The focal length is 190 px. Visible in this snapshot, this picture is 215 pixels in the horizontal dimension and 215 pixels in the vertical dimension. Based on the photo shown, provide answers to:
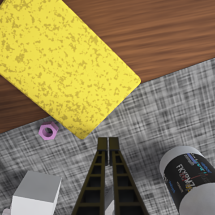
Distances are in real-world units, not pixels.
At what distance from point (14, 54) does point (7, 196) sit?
171 mm

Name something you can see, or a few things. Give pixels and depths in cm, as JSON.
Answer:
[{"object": "cube", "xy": [36, 194], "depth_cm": 18.2}, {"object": "nut", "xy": [46, 134], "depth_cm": 19.3}, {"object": "sponge", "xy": [56, 62], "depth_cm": 14.1}, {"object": "bottle", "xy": [198, 185], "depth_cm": 15.0}]

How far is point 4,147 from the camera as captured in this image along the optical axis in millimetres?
201

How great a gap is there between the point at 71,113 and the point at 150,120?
8.4 cm

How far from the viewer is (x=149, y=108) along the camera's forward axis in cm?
19.1

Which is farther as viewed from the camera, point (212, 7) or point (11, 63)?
point (212, 7)

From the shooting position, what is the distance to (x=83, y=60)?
14.1 centimetres

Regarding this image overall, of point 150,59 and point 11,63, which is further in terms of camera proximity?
point 150,59

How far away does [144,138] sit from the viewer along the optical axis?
0.658ft

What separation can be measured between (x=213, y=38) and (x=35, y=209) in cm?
22.7

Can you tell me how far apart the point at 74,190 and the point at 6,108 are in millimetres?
116

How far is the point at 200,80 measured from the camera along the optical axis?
0.18 meters

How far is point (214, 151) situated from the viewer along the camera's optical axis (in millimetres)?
207

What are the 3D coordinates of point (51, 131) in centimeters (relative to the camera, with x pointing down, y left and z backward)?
(2.4, 5.7, -19.6)

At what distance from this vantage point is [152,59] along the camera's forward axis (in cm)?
17.8

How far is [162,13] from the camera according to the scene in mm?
167

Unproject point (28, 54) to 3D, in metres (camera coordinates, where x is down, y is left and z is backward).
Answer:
(-0.038, 0.058, -0.139)

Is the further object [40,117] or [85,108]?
[40,117]
